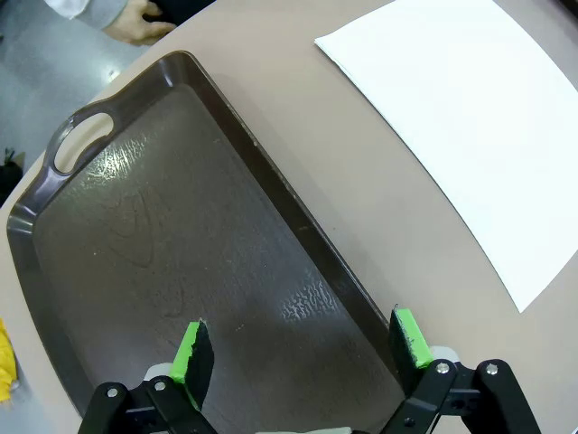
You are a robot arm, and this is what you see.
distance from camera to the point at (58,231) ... 0.282 m
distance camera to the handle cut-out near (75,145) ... 0.287 m
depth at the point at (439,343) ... 0.223 m
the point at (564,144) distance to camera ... 0.225 m
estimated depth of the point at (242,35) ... 0.287 m
